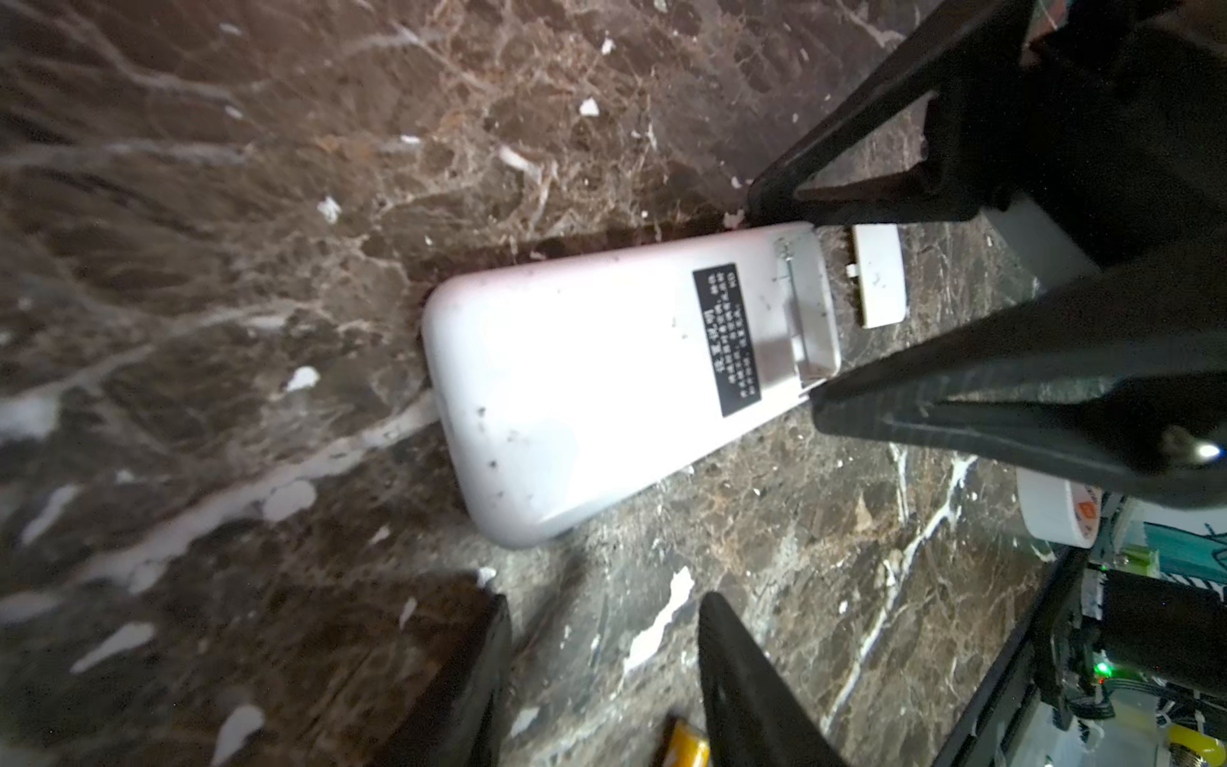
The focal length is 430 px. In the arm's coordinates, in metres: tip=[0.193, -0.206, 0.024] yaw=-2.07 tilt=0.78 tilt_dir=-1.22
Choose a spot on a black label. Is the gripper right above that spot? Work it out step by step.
Black label: pixel (730, 347)
Where the gripper would land: (562, 595)
Offset right in the picture ≈ 0.041 m
Offset up in the picture ≈ 0.059 m
Picture right, in the arm's axes = (cos(yaw), sin(yaw)) = (cos(-2.07), sin(-2.07)) = (-0.479, -0.878)
Picture up, in the arm's axes = (-sin(yaw), cos(yaw)) = (0.878, -0.479)
Move = offset right × picture right + offset up × picture up = 0.041 × (-0.479, -0.878) + 0.059 × (0.878, -0.479) = (0.032, -0.064) m
New position = tip + move = (0.193, -0.206) + (0.032, -0.064) = (0.225, -0.270) m
Length of the move = √(0.032² + (-0.064)²) = 0.072 m
Lined up (within 0.02 m)? 0.072 ≥ 0.02, so no
